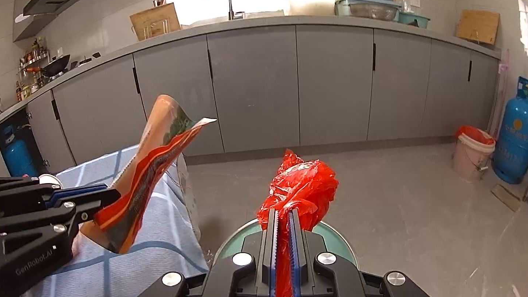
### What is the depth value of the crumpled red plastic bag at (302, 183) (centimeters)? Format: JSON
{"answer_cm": 16.5}

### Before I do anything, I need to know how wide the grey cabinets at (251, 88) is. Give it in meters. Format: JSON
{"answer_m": 0.422}

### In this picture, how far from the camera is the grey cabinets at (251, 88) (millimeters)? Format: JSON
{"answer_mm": 1081}

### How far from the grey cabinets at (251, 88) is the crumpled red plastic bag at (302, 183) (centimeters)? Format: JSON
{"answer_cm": 100.2}

